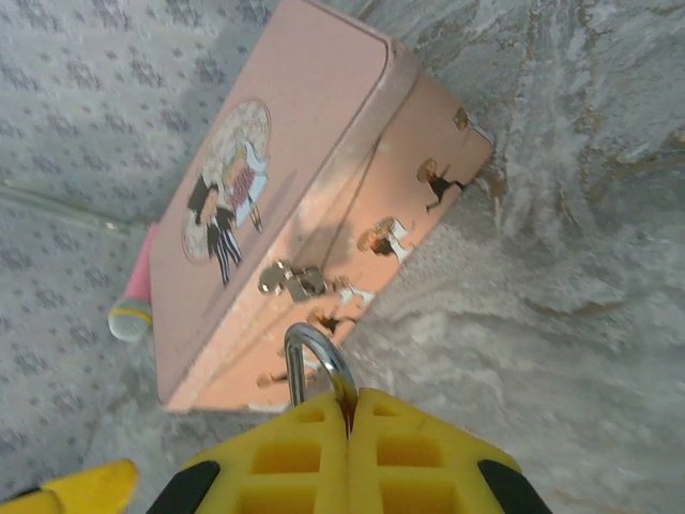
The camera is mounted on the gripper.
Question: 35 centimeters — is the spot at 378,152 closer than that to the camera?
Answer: Yep

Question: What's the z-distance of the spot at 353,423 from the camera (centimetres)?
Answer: 7.7 centimeters

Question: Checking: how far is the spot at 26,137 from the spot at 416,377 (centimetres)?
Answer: 75.4 centimeters

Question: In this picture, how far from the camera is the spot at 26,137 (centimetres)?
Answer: 66.8 centimeters

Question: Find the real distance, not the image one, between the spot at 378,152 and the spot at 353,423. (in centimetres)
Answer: 14.3 centimeters

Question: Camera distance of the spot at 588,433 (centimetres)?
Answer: 15.8 centimeters

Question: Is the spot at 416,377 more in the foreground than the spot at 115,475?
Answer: Yep

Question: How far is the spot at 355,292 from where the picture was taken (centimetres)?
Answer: 25.1 centimeters

